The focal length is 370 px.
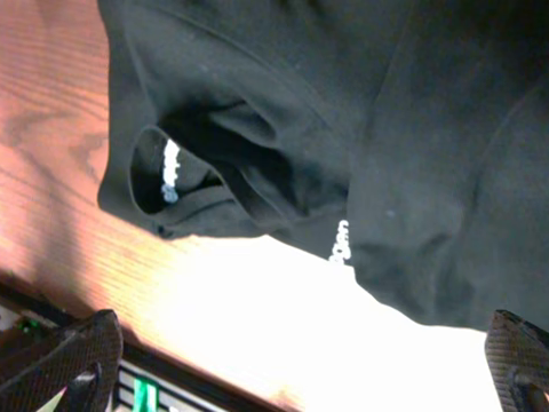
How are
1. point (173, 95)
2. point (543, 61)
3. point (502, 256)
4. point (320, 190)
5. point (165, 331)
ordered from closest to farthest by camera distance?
point (543, 61)
point (502, 256)
point (320, 190)
point (173, 95)
point (165, 331)

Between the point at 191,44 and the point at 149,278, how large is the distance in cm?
20.5

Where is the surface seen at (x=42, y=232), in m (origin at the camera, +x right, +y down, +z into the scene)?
(-0.229, 0.027, 0.384)

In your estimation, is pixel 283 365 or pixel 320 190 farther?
pixel 283 365

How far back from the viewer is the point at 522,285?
7.17 inches

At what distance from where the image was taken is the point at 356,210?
0.204 m

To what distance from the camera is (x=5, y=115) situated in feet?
1.200

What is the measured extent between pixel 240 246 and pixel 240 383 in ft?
0.412

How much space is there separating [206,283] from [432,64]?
0.753 feet

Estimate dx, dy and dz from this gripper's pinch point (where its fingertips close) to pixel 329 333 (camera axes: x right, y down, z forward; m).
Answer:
(0.034, 0.059, 0.174)

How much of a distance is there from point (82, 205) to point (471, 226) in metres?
0.321

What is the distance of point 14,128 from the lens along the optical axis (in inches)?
14.36

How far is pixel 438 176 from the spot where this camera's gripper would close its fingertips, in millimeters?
121

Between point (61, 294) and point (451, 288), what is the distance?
0.375 metres

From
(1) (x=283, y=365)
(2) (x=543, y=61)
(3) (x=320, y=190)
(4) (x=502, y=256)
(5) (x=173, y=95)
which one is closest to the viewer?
(2) (x=543, y=61)

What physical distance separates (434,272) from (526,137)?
8.3cm

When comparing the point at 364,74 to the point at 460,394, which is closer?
the point at 364,74

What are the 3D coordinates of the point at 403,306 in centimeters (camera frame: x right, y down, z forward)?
(7.7, 6.0, 21.6)

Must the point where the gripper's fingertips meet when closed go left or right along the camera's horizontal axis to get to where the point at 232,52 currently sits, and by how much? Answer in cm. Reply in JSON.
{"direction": "left", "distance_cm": 3.0}

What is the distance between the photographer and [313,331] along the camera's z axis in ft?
0.901

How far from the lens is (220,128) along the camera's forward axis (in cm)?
23.1

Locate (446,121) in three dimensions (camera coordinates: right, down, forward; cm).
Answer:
(8.3, -4.1, 17.2)

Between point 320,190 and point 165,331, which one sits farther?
point 165,331

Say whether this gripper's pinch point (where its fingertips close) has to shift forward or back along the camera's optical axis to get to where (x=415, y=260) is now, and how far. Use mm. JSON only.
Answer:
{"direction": "forward", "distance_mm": 110}

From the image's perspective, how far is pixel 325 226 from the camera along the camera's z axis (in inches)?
9.05

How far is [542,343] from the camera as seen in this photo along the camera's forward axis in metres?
0.071

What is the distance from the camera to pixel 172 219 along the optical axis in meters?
0.262
